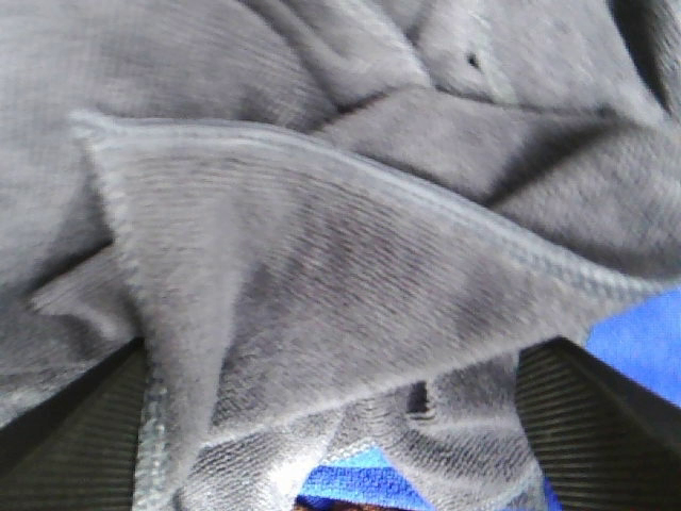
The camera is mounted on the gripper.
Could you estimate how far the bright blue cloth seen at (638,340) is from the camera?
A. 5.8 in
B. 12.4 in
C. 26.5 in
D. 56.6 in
A. 5.8 in

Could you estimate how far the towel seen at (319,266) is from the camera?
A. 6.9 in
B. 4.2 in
B. 4.2 in

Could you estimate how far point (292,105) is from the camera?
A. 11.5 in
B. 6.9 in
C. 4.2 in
C. 4.2 in

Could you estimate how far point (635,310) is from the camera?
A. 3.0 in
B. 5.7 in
B. 5.7 in

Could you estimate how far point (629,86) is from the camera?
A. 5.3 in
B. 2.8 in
A. 5.3 in

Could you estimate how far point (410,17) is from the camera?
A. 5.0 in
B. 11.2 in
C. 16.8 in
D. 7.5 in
A. 5.0 in

